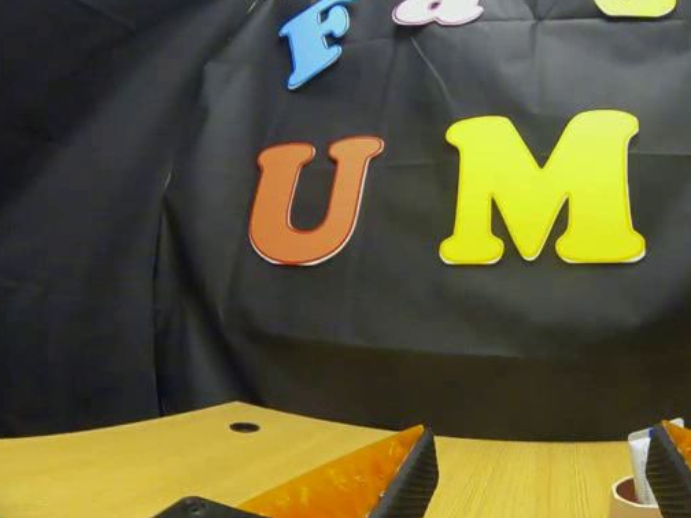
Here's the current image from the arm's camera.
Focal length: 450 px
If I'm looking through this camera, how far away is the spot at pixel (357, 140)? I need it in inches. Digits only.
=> 27.6
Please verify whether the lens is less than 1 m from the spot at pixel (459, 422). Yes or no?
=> Yes.
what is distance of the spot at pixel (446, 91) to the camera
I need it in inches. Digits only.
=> 25.4
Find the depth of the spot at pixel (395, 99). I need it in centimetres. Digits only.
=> 68.9
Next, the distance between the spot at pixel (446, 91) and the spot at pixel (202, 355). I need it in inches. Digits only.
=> 25.9
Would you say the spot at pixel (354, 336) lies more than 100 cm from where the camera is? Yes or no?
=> No.
